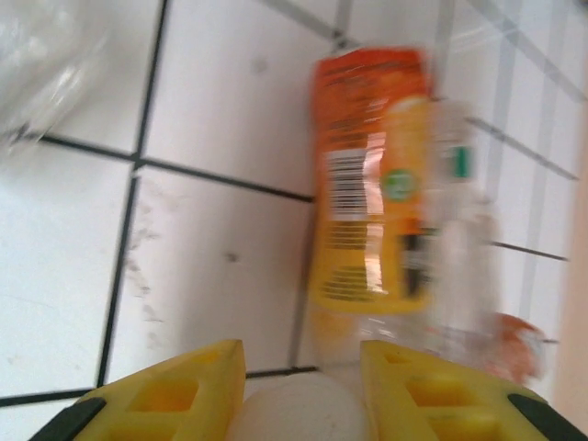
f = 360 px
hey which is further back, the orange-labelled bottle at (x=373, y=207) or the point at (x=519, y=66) That would be the point at (x=519, y=66).
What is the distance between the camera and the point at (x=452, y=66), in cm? Its depth is about 28.7 cm.
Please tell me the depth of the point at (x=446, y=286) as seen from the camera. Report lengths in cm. It's 20.8 cm away.
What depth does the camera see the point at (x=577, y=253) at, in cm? It's about 45.7 cm away.
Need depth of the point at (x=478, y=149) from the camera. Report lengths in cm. Depth: 31.6 cm.
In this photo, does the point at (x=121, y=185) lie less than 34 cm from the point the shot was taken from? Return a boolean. true
